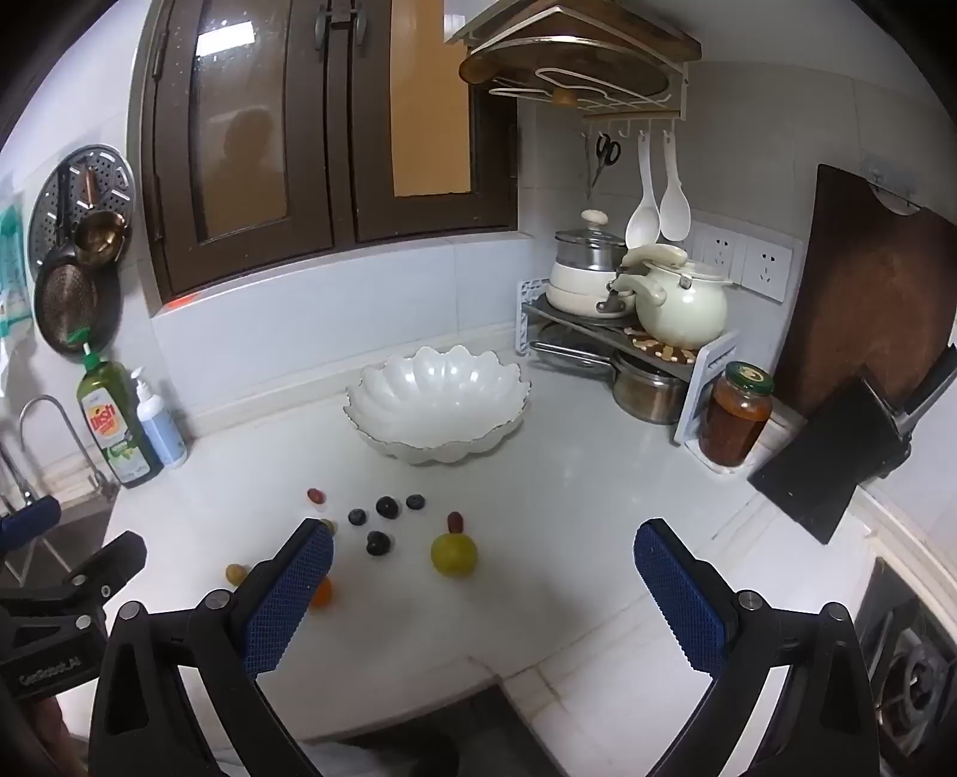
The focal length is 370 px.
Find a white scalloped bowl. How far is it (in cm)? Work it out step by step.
Location: (433, 406)
Opposite edges: (346, 406), (526, 402)
Size in the image = sqrt((526 - 346)^2 + (406 - 402)^2) = 180 px
Actual size: about 27.1 cm
Depth = focal length * actual size / size in the image = 370 * 27.1 / 180 = 55.7 cm
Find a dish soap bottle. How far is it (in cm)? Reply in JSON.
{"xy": [174, 452], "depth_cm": 46.8}
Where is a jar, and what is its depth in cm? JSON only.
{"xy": [739, 408], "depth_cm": 42.3}
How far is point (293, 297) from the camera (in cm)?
55.3
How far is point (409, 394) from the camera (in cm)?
62.9
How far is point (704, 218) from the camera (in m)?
0.499
